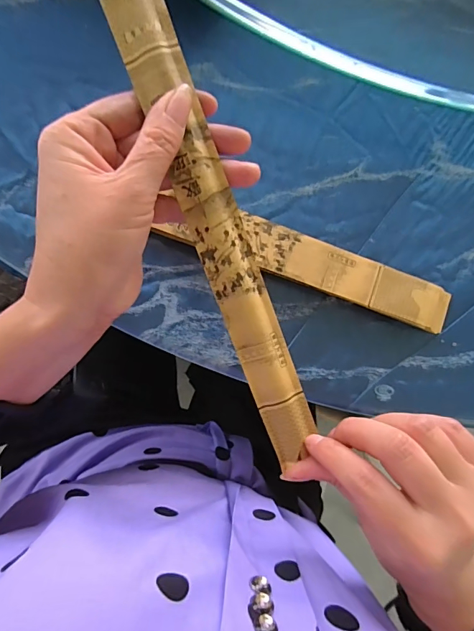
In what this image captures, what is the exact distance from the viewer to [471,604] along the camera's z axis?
0.247 metres

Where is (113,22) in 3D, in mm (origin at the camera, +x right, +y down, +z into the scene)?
(-61, -141, 215)

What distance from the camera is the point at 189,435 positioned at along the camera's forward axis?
42.0 cm

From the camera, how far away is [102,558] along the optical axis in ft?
0.624

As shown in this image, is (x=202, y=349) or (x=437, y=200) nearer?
(x=202, y=349)

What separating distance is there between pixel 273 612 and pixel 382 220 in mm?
269

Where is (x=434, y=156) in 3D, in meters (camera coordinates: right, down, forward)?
(0.149, -0.119, 0.340)

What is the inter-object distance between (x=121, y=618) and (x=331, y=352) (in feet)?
0.695

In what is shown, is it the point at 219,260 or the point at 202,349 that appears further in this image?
the point at 202,349

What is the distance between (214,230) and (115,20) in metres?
0.109

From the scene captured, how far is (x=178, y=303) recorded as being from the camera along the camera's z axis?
0.295 m

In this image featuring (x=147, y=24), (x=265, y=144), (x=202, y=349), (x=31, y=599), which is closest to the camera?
(x=31, y=599)

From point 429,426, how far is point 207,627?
0.140 meters

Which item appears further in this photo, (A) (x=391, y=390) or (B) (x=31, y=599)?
(A) (x=391, y=390)

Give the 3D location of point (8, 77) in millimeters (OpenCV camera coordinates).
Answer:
(-152, -157, 288)

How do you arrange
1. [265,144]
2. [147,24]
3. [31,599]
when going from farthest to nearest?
[265,144]
[147,24]
[31,599]

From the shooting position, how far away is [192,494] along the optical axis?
301 millimetres

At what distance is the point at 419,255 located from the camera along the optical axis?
328 millimetres

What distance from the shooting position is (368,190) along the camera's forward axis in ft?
1.080

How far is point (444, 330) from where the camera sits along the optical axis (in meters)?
0.324

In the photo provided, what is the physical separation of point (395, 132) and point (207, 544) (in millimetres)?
319

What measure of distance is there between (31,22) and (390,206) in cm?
28.1

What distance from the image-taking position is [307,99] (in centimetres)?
33.0
